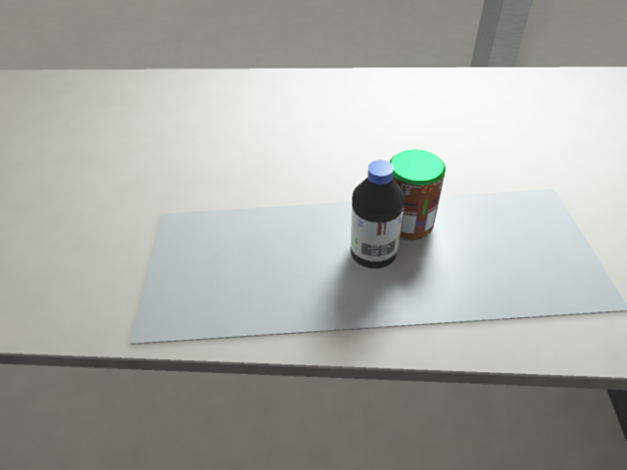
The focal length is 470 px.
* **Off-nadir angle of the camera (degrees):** 44
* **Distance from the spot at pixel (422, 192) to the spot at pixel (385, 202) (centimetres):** 6.9
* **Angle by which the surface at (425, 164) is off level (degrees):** 0
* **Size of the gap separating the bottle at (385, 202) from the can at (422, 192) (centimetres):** 0.6
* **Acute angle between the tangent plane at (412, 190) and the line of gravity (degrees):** 0
